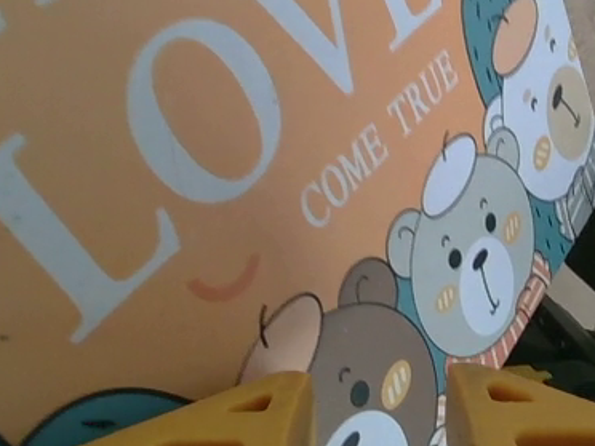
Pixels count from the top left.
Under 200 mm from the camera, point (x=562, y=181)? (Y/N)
Y
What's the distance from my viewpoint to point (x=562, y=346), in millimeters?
191 mm
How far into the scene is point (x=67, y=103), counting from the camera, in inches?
2.8 in
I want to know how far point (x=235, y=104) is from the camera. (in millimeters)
86 mm
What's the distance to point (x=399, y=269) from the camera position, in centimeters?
11.4 cm
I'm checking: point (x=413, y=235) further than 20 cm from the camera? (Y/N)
N
